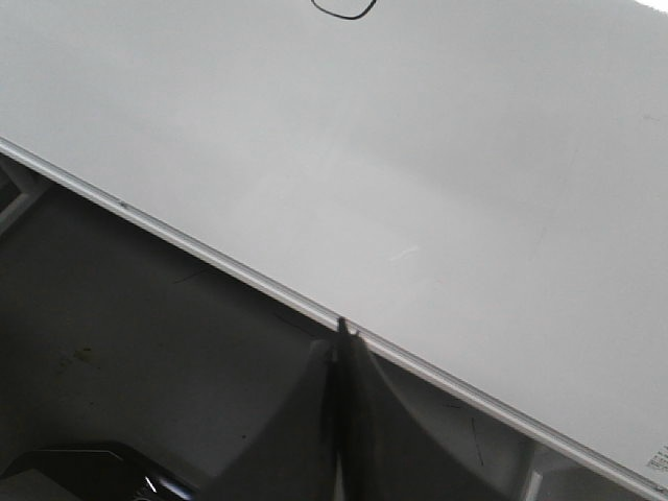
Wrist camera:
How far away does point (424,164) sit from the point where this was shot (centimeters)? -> 37.3cm
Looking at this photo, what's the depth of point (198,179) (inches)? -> 18.0in
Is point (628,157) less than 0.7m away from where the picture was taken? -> yep
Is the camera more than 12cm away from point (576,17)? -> yep
